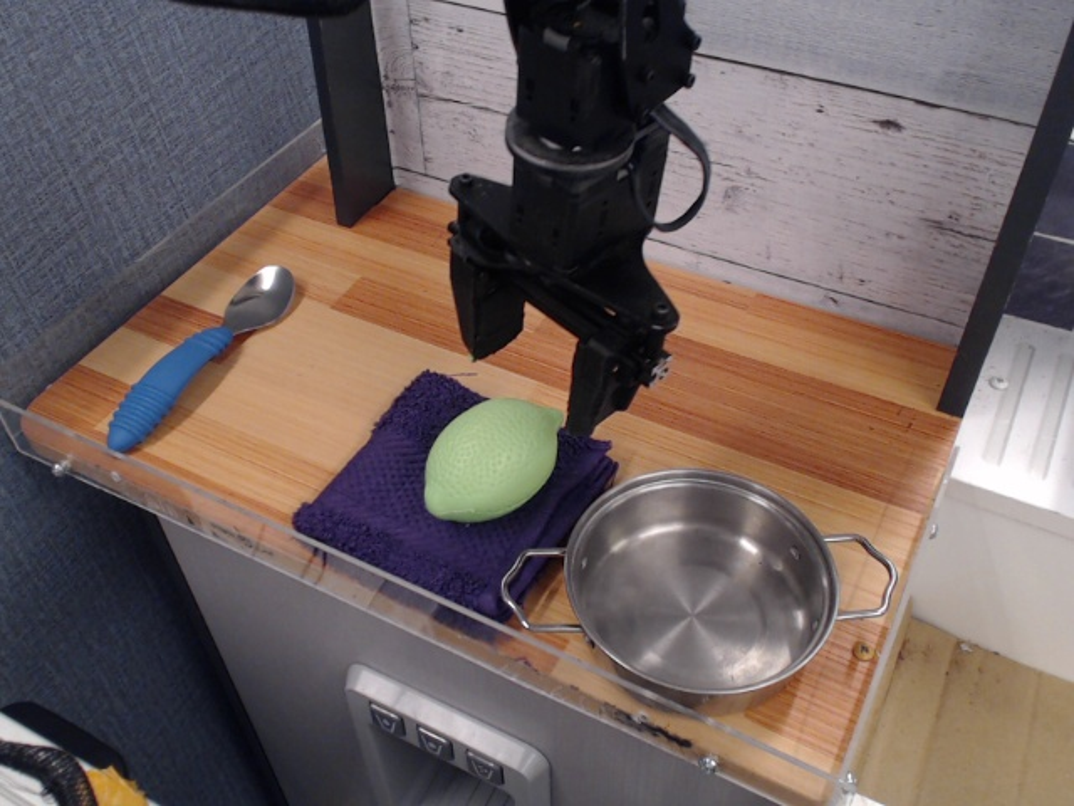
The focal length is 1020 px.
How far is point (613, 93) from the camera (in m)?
0.295
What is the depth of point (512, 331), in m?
0.406
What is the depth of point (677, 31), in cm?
29.1
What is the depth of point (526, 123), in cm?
30.8
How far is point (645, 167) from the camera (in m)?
0.330
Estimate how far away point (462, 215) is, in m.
0.374
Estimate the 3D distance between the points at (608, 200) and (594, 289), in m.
0.028
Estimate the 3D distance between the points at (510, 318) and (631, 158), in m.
0.098
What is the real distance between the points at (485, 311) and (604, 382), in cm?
6.7
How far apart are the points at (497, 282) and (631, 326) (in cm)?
6.7
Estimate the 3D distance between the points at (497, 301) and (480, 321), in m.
0.010
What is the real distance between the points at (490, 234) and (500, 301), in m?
0.031
